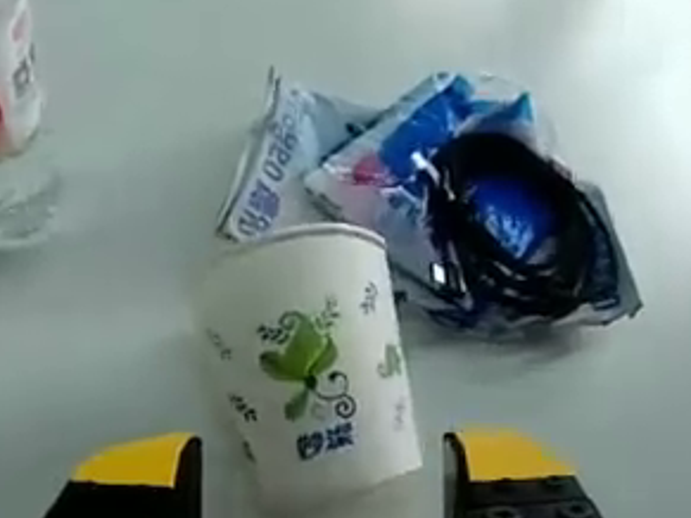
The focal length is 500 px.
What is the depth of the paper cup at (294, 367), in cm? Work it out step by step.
Physical size ≈ 6.0 cm
Edges: (214, 385), (400, 345)
Size in the image = √((400 − 214)² + (385 − 345)²) = 190 px
Depth = focal length × physical size / size in the image = 500 × 6.0 / 190 = 15.8 cm
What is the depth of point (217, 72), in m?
0.291
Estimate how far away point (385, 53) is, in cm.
33.9
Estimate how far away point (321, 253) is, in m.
0.153
